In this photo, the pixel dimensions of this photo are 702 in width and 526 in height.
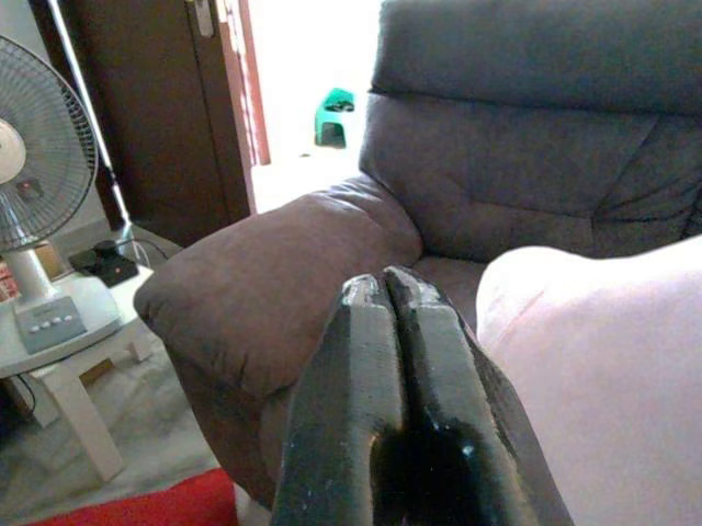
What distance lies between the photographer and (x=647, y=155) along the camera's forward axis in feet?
2.32

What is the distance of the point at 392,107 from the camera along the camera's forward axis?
2.980 ft

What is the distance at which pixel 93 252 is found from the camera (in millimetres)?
1066

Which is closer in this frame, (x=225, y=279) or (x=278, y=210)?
(x=225, y=279)

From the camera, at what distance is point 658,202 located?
0.71 meters

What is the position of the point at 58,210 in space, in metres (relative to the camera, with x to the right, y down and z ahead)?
(-0.496, -0.084, 0.737)

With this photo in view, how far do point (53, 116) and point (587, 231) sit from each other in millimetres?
894

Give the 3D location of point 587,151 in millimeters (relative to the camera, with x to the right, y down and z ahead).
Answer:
(390, -184, 743)

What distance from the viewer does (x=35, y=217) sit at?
0.72m

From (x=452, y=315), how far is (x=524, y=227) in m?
0.79

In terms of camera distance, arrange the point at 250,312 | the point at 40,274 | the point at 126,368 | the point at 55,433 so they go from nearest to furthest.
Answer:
the point at 250,312, the point at 40,274, the point at 55,433, the point at 126,368

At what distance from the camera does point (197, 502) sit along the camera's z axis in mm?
830

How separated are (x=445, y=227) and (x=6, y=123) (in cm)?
72.4

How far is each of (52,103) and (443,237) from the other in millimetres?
706

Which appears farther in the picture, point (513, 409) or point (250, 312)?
point (250, 312)

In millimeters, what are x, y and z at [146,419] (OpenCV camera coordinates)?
(-502, 380, 1060)

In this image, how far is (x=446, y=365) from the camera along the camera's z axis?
0.204ft

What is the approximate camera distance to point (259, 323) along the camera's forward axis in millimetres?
599

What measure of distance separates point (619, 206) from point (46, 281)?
1.06 m

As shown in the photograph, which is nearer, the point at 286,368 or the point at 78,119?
the point at 286,368

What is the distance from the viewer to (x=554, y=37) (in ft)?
2.37

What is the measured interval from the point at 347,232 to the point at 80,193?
458 mm

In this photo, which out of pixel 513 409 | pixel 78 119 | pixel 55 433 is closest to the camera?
pixel 513 409
